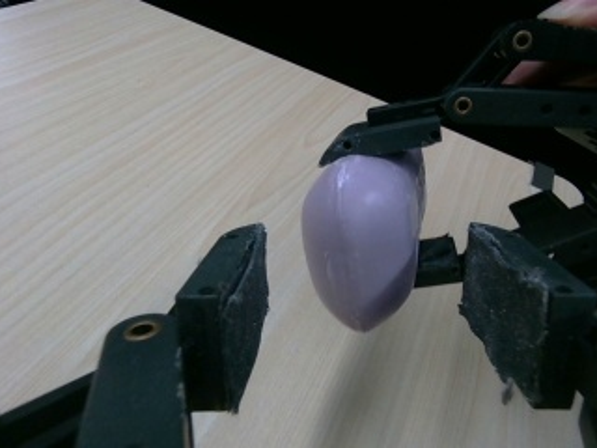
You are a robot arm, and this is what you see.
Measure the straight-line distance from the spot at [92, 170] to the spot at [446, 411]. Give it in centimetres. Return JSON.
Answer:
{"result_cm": 28.6}
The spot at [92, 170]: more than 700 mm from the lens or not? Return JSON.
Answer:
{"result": false}
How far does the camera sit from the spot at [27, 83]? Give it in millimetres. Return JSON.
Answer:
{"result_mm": 369}
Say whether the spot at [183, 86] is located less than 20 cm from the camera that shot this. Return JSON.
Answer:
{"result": false}
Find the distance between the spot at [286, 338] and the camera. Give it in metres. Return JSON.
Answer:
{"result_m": 0.237}
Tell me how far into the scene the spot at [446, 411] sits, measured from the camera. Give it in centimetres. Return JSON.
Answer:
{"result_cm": 21.9}
